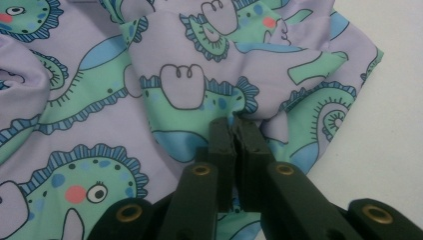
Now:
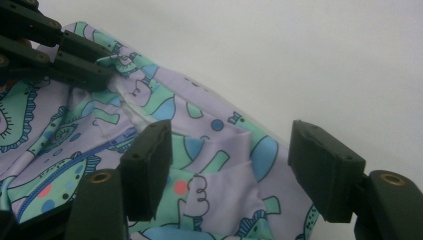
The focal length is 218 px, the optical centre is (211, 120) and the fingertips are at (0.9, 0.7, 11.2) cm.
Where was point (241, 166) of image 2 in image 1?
[324, 18]
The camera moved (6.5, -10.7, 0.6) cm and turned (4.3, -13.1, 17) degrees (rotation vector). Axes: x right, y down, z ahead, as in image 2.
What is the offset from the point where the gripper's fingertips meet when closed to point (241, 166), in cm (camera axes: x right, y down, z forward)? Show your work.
Same point in image 1: (324, 18)
Lens distortion: small
With the camera's turn undone = (324, 18) rotated by (-4.3, 13.1, -17) degrees = (351, -14)
Disparity in y = -14 - 166 = -180 px
Pixels from centre = -14 - 120 = -134 px
Depth = (focal length × move down - pixels from centre × move ahead) / disparity = (218 × (-10.7) - (-134) × 0.6) / (-180) = (-2332.6 - (-80.4)) / (-180) = -2252.2 / (-180) = 12.5 cm
Right of the camera = (x - centre x) × depth / focal length = (241 - 211) × 12.5 / 218 = 1.7 cm
Down from the camera = (y - centre y) × depth / focal length = (166 - 120) × 12.5 / 218 = 2.6 cm
Offset = (right, down, depth) - fingertips = (1.7, 2.6, 12.5) - (0.9, 0.7, 11.2) = (0.8, 1.9, 1.3) cm
Would closing now pinch that exact spot? no
